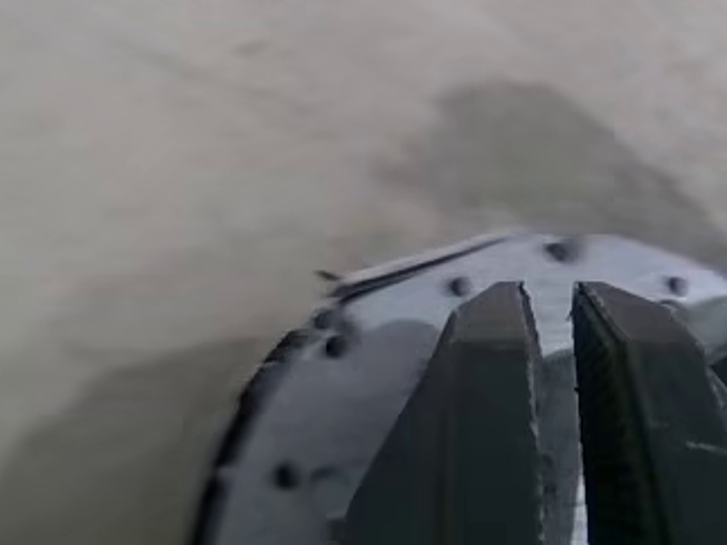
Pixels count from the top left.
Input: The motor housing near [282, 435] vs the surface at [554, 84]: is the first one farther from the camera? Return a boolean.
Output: false
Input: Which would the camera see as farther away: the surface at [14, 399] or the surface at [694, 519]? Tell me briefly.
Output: Farther: the surface at [14, 399]
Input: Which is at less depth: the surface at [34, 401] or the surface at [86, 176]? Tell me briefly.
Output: The surface at [34, 401], by the look of it.
